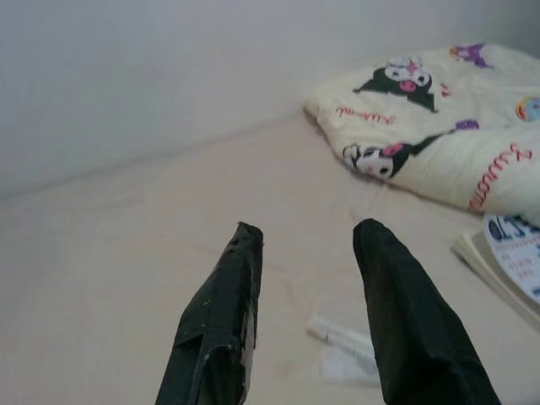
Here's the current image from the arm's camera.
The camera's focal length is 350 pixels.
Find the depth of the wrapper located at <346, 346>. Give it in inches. 19.0
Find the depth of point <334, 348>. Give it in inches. 19.3
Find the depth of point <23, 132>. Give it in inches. 36.0
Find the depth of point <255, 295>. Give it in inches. 3.3
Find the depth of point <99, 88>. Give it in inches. 35.4
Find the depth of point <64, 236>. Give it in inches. 32.1
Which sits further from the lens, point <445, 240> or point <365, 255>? point <445, 240>
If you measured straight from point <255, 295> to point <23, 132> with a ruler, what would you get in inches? 42.4
